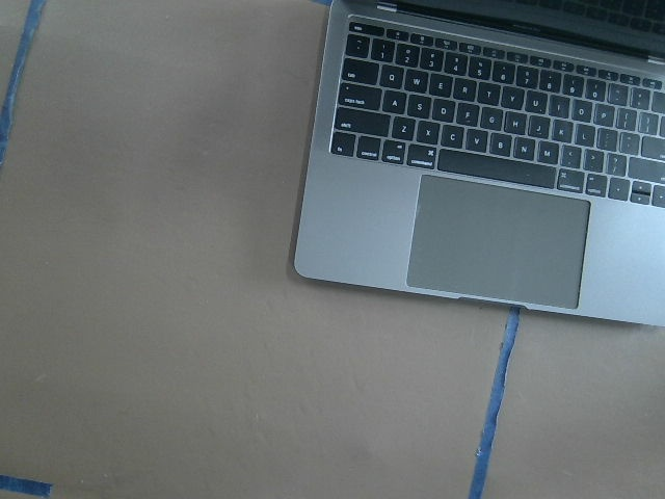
**Camera distance of the surface at x=58, y=229? Measure in centimetres.**
34.4 centimeters

**Guess how far the surface at x=556, y=322 is from the lens. Measure in centimetres.**
37.8 centimeters

**Calculate the distance from the surface at x=58, y=229 to the surface at x=569, y=203. Measure in centimetres.**
38.2 centimeters

